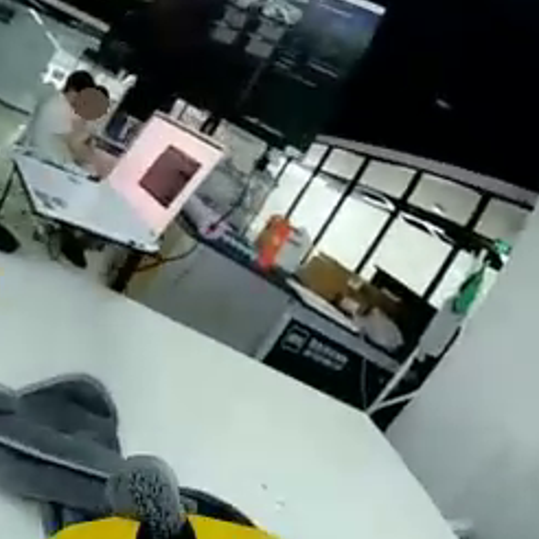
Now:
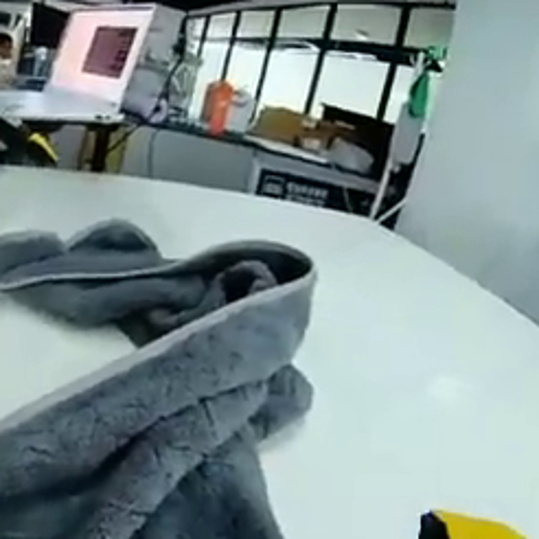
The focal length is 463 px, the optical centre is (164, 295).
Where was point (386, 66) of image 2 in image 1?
[449, 248]
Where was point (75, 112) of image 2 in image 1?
[112, 229]
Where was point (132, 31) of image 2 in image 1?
[196, 166]
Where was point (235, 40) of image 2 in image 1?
[319, 172]
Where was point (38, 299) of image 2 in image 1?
out of view
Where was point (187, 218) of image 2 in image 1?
[172, 378]
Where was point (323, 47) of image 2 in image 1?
[398, 207]
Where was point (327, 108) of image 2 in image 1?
[379, 272]
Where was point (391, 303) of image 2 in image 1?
[329, 537]
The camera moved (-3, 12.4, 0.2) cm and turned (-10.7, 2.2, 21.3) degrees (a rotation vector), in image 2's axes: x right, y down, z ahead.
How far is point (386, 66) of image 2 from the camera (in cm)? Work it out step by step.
Match in image 1: (449, 248)
Lens distortion: too large to triangulate
Depth ≈ 333.7 cm
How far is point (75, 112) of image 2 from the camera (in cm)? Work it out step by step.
Match in image 1: (112, 229)
Lens distortion: too large to triangulate
Depth ≈ 84.2 cm
